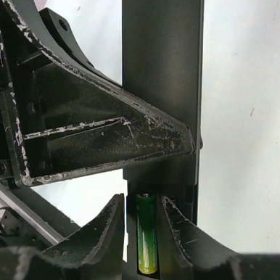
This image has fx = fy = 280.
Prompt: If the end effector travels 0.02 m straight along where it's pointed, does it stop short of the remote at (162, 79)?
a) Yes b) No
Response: a

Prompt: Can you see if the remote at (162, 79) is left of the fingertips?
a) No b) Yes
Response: a

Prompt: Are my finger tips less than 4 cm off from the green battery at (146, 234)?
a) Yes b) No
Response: a

